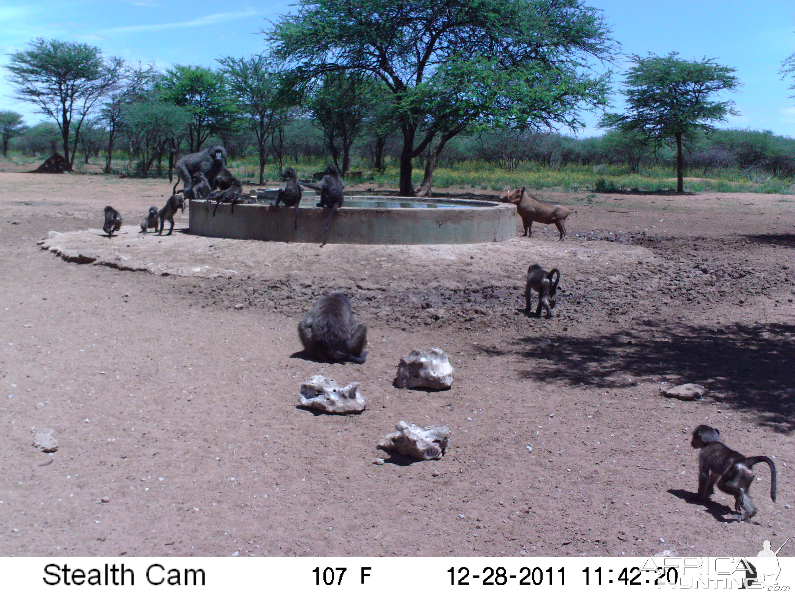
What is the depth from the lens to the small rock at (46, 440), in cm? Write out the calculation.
Opposite edges: (33, 443), (58, 443)
Physical span across the line of sight ~ 16.2 cm
Span in the image = 58 - 33 = 25 px
Focal length ~ 630 px
Depth = focal length * physical span / span in the image = 630 * 16.2 / 25 = 408.2 cm
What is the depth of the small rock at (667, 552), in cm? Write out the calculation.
Opposite edges: (653, 555), (678, 555)
Physical span across the line of sight ~ 12.3 cm
Span in the image = 678 - 653 = 25 px
Depth = focal length * physical span / span in the image = 630 * 12.3 / 25 = 310.0 cm
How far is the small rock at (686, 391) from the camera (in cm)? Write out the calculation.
Opposite edges: (660, 391), (706, 391)
Physical span across the line of sight ~ 38.2 cm
Span in the image = 706 - 660 = 46 px
Depth = focal length * physical span / span in the image = 630 * 38.2 / 46 = 523.2 cm
